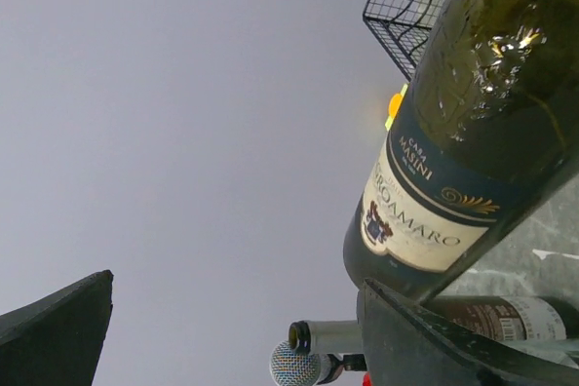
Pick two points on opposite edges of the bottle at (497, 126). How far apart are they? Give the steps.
Physical size: about 7.4 cm
Edges: (428, 45), (553, 192)
Size in the image = sqrt((553 - 428)^2 + (192 - 45)^2) = 193 px
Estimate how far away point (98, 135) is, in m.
0.62
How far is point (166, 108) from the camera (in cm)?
63.4
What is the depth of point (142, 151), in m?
0.64
